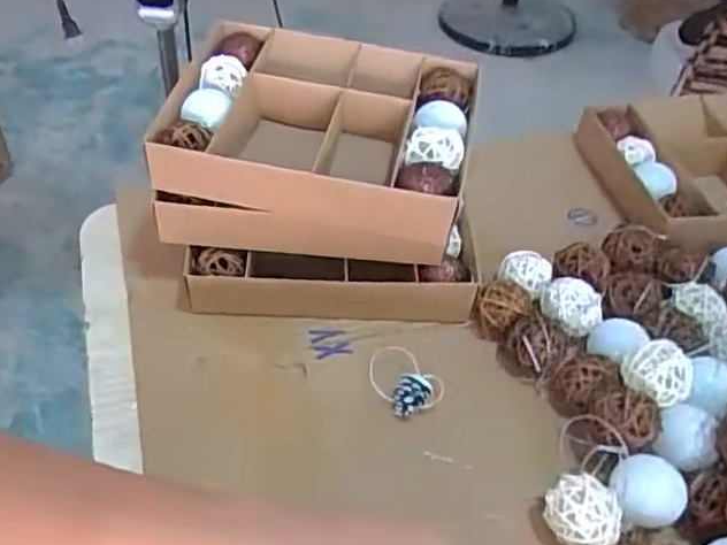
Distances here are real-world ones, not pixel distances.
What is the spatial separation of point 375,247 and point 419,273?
0.159 feet

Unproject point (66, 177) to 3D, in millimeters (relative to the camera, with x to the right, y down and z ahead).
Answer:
(-751, -241, 1726)

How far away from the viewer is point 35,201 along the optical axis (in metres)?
1.616

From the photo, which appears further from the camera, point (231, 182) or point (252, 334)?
point (252, 334)

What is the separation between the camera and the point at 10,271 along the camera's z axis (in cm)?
149.5

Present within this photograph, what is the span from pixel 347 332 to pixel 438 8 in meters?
2.261

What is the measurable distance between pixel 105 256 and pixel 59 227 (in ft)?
3.716

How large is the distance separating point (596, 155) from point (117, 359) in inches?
17.44

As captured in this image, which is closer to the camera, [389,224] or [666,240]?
[389,224]

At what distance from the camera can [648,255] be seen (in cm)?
55.5

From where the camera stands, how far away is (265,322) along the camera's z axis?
516 mm

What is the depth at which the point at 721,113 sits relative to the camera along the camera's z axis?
66.2cm

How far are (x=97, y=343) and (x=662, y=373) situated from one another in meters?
0.371

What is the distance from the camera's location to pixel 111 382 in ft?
1.558

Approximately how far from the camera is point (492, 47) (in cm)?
222.5

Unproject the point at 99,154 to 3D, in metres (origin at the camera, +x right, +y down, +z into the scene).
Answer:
(-0.692, -0.310, 1.799)

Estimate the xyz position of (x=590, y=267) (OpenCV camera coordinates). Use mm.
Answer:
(162, -4, 536)

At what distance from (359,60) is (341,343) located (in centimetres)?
22.3

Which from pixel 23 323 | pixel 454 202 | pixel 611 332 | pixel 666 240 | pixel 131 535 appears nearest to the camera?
pixel 131 535

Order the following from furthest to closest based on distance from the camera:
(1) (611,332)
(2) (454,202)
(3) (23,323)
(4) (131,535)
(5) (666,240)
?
(3) (23,323) > (5) (666,240) > (1) (611,332) > (2) (454,202) > (4) (131,535)

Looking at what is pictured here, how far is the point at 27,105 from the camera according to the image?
191.3 centimetres

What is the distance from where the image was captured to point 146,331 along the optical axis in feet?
1.670

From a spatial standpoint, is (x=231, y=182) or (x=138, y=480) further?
(x=231, y=182)
